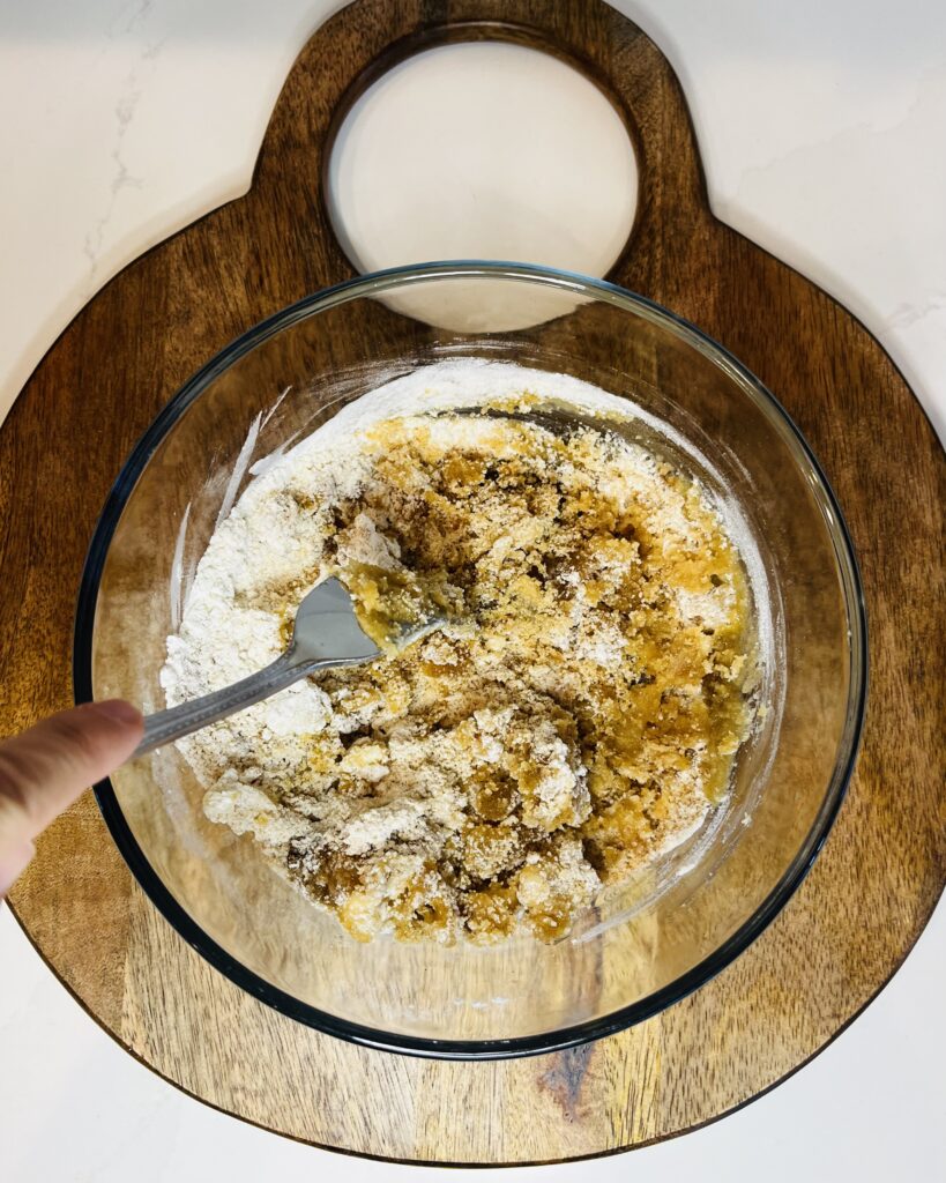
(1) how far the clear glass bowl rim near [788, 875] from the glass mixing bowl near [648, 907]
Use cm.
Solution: 4.8 centimetres
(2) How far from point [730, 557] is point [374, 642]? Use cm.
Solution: 12.4 centimetres
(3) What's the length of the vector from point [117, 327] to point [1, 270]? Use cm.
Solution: 6.9 centimetres
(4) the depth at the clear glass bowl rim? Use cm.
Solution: 41.5 centimetres
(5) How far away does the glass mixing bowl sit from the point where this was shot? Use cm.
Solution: 43.6 centimetres
